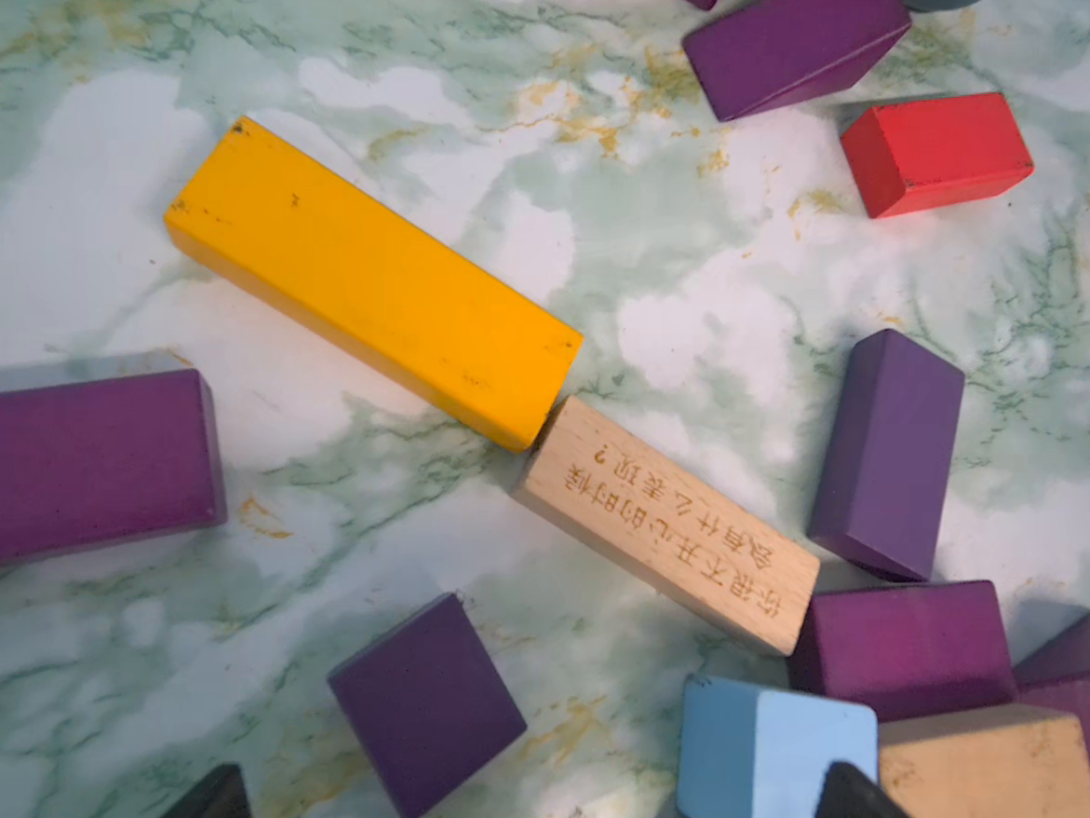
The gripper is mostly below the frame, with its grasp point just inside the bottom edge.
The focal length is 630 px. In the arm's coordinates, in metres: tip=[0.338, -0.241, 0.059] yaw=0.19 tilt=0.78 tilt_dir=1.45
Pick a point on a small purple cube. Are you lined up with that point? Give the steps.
Small purple cube: at (423, 707)
Going straight down, the gripper lands at: (474, 753)
Gap right in the image: about -0.011 m
Gap up in the image: about 0.008 m
Image right, in the arm's axes = (cos(yaw), sin(yaw)) = (cos(0.19), sin(0.19)) = (0.982, 0.189)
Image up, in the arm's axes = (-sin(yaw), cos(yaw)) = (-0.189, 0.982)
Move = gap right * image right + gap up * image up = -0.011 * (0.982, 0.189) + 0.008 * (-0.189, 0.982) = (-0.012, 0.006) m
Target = tip + move = (0.338, -0.241) + (-0.012, 0.006) = (0.326, -0.235) m
Length of the move = sqrt((-0.012)^2 + 0.006^2) = 0.013 m
Lined up (within 0.02 m)? 0.013 < 0.02, so yes
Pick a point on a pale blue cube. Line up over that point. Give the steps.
Pale blue cube: at (758, 768)
Going straight down, the gripper lands at: (474, 753)
Gap right in the image: about 0.053 m
Gap up in the image: about -0.003 m
Image right, in the arm's axes = (cos(yaw), sin(yaw)) = (cos(0.19), sin(0.19)) = (0.982, 0.189)
Image up, in the arm's axes = (-sin(yaw), cos(yaw)) = (-0.189, 0.982)
Move = gap right * image right + gap up * image up = 0.053 * (0.982, 0.189) + (-0.003) * (-0.189, 0.982) = (0.053, 0.007) m
Target = tip + move = (0.338, -0.241) + (0.053, 0.007) = (0.391, -0.234) m
Length of the move = sqrt(0.053^2 + 0.007^2) = 0.053 m
Lined up before moving (within 0.02 m)? 0.053 >= 0.02, so no
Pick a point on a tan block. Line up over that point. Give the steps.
Tan block: at (660, 522)
Going straight down, the gripper lands at: (474, 753)
Gap right in the image: about 0.043 m
Gap up in the image: about 0.046 m
Image right, in the arm's axes = (cos(yaw), sin(yaw)) = (cos(0.19), sin(0.19)) = (0.982, 0.189)
Image up, in the arm's axes = (-sin(yaw), cos(yaw)) = (-0.189, 0.982)
Move = gap right * image right + gap up * image up = 0.043 * (0.982, 0.189) + 0.046 * (-0.189, 0.982) = (0.034, 0.053) m
Target = tip + move = (0.338, -0.241) + (0.034, 0.053) = (0.372, -0.188) m
Length of the move = sqrt(0.034^2 + 0.053^2) = 0.063 m
Lined up before moving (within 0.02 m)? 0.063 >= 0.02, so no
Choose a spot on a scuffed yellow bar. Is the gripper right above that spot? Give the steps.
Scuffed yellow bar: at (373, 280)
Going straight down, the gripper lands at: (474, 753)
Gap right in the image: about -0.025 m
Gap up in the image: about 0.093 m
Image right, in the arm's axes = (cos(yaw), sin(yaw)) = (cos(0.19), sin(0.19)) = (0.982, 0.189)
Image up, in the arm's axes = (-sin(yaw), cos(yaw)) = (-0.189, 0.982)
Move = gap right * image right + gap up * image up = -0.025 * (0.982, 0.189) + 0.093 * (-0.189, 0.982) = (-0.042, 0.087) m
Target = tip + move = (0.338, -0.241) + (-0.042, 0.087) = (0.296, -0.154) m
Length of the move = sqrt((-0.042)^2 + 0.087^2) = 0.097 m
Lined up (within 0.02 m)? 0.097 >= 0.02, so no
